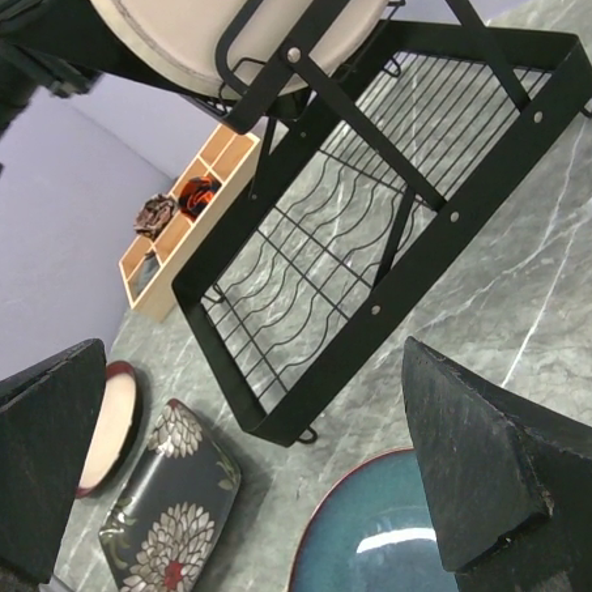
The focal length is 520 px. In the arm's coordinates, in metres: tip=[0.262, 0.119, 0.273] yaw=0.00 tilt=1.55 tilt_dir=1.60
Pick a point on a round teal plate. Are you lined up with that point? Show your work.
Round teal plate: pixel (367, 552)
Where the gripper would land, going straight down: (590, 521)
Gap right in the picture ≈ -0.147 m
Gap up in the picture ≈ 0.000 m
Picture right, in the arm's axes = (cos(yaw), sin(yaw)) = (cos(0.00), sin(0.00)) = (1.000, 0.000)
Picture up, in the arm's axes = (-sin(yaw), cos(yaw)) = (0.000, 1.000)
Move = gap right · picture right + gap up · picture up = -0.147 · (1.000, 0.000) + 0.000 · (0.000, 1.000) = (-0.147, 0.000) m
New position = tip + move = (0.262, 0.119) + (-0.147, 0.000) = (0.115, 0.119) m
Length of the move = √((-0.147)² + 0.000²) = 0.147 m
Lined up (within 0.02 m)? 0.147 ≥ 0.02, so no
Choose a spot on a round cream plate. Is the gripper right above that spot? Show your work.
Round cream plate: pixel (173, 20)
Where the gripper would land, going straight down: (590, 521)
Gap right in the picture ≈ -0.037 m
Gap up in the picture ≈ 0.213 m
Picture right, in the arm's axes = (cos(yaw), sin(yaw)) = (cos(0.00), sin(0.00)) = (1.000, 0.000)
Picture up, in the arm's axes = (-sin(yaw), cos(yaw)) = (0.000, 1.000)
Move = gap right · picture right + gap up · picture up = -0.037 · (1.000, 0.000) + 0.213 · (0.000, 1.000) = (-0.037, 0.213) m
New position = tip + move = (0.262, 0.119) + (-0.037, 0.213) = (0.225, 0.332) m
Length of the move = √((-0.037)² + 0.213²) = 0.216 m
Lined up (within 0.02 m)? 0.216 ≥ 0.02, so no
